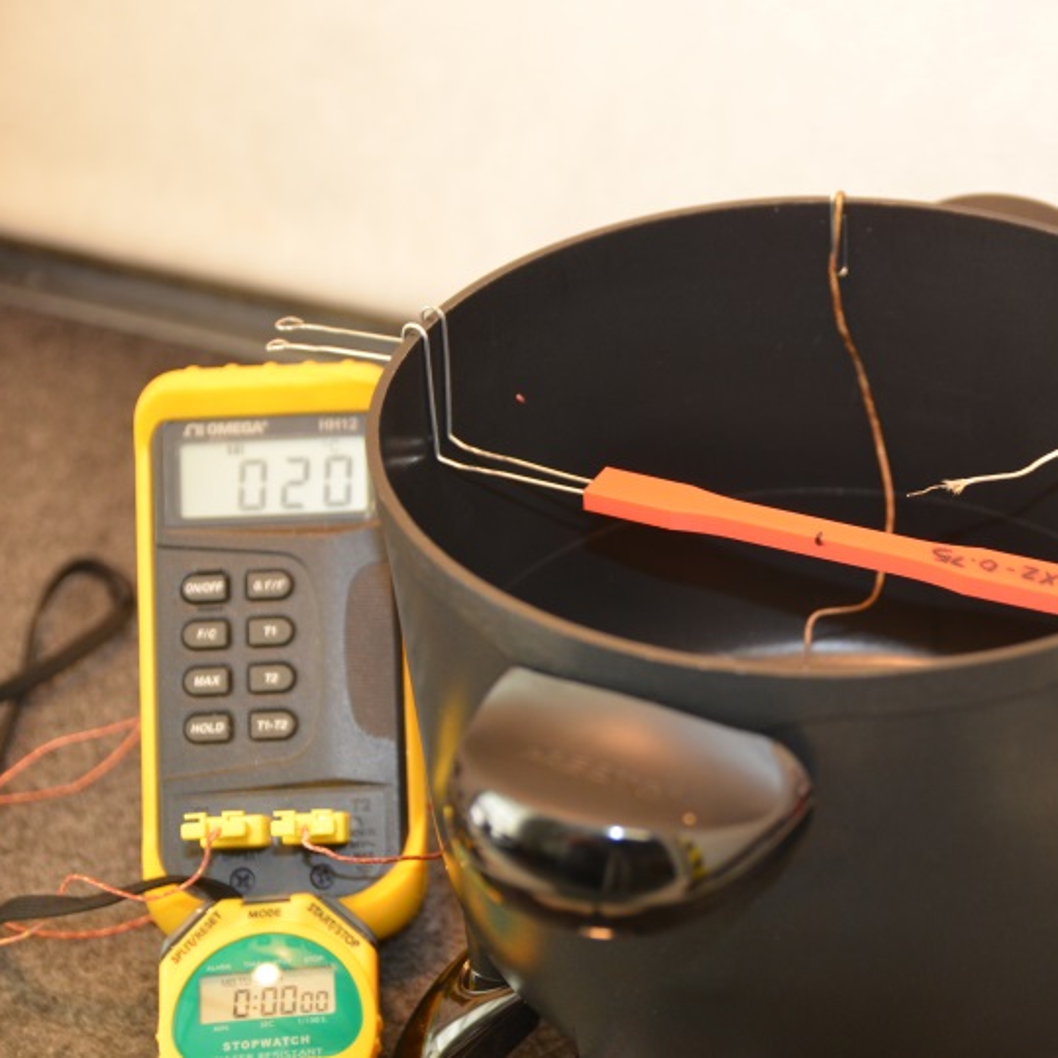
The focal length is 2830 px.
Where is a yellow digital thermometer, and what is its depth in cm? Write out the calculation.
Location: (271, 644)
Edge pixels: (240, 366), (303, 892)
Span in pixels = √((303 − 240)² + (892 − 366)²) = 530 px
True span ≈ 19.3 cm
Depth = focal length × true span / span in pixels = 2830 × 19.3 / 530 = 103.1 cm
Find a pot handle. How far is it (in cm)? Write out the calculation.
Location: (611, 801)
Edge pixels: (450, 790), (803, 817)
Span in pixels = √((803 − 450)² + (817 − 790)²) = 354 px
True span ≈ 9.5 cm
Depth = focal length × true span / span in pixels = 2830 × 9.5 / 354 = 75.9 cm
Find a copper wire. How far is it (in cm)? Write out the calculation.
Location: (870, 415)
Edge pixels: (839, 191), (858, 611)
Span in pixels = √((858 − 839)² + (611 − 191)²) = 420 px
True span ≈ 14.5 cm
Depth = focal length × true span / span in pixels = 2830 × 14.5 / 420 = 97.7 cm
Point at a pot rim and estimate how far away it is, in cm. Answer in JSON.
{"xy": [768, 668], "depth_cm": 75.5}
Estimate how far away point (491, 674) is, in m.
0.794
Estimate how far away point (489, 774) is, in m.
0.768
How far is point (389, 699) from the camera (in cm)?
102.1
